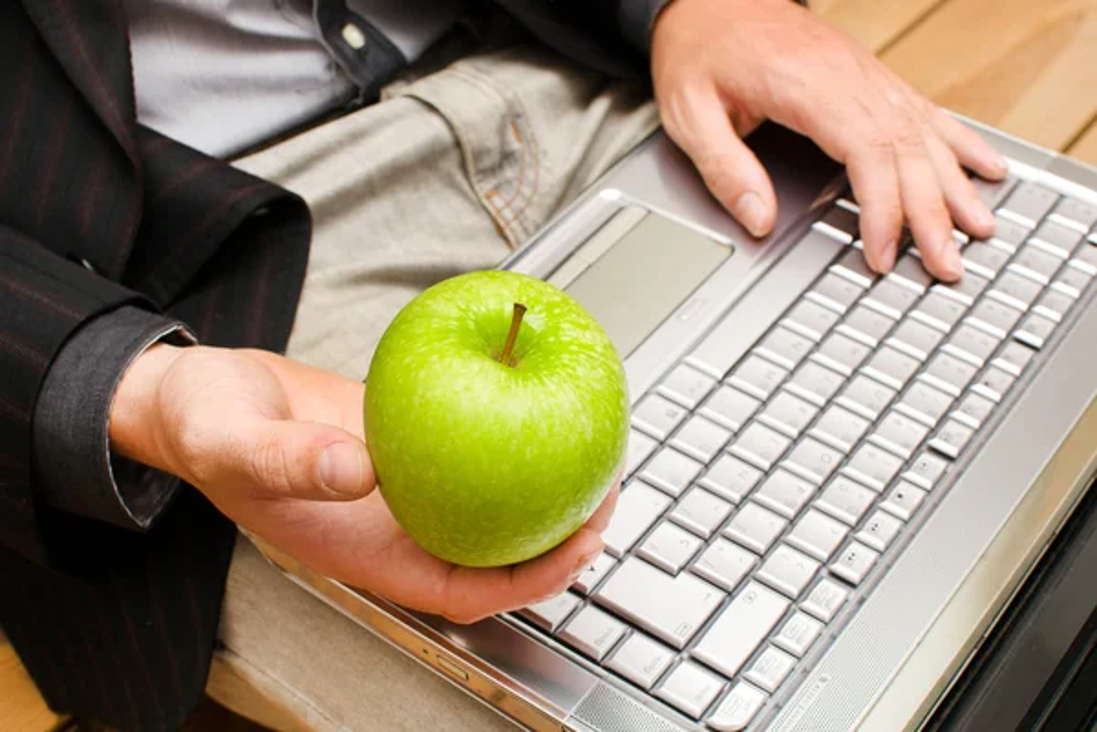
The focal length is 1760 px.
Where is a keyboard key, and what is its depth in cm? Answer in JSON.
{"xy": [660, 601], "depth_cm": 54.9}
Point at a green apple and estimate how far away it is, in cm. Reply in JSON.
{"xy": [494, 418], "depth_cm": 48.5}
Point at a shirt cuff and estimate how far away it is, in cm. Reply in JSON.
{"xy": [88, 423], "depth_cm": 57.1}
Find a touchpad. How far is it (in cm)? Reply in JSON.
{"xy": [639, 273], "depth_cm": 65.3}
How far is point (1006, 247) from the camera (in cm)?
66.8
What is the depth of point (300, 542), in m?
0.55
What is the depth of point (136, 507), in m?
0.59
